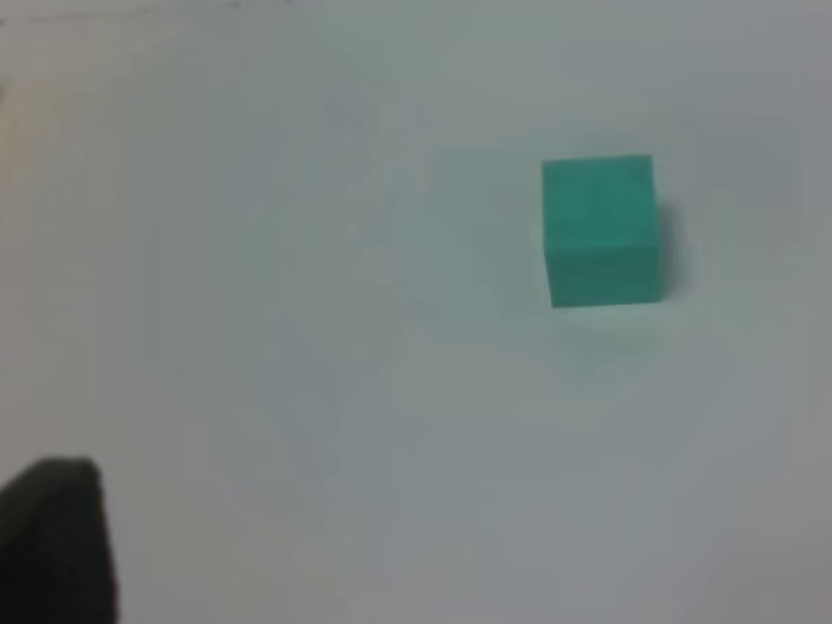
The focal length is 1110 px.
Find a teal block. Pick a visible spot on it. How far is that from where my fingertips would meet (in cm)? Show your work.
Where the fingertips would meet: pixel (468, 495), depth ≈ 12.0 cm
Teal block: pixel (601, 221), depth ≈ 39.3 cm
Ahead = object depth − fingertip depth = 39.3 − 12.0 = 27.3 cm
Right of the fingertips ≈ 5.3 cm
Down from the fingertips ≈ -2.9 cm
Straight-line distance = √(ahead² + right² + down²) = √(27.3² + 5.3² + (-2.9)²) = 28.0 cm
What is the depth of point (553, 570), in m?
0.36
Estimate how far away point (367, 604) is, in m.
0.36
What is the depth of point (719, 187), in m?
0.44
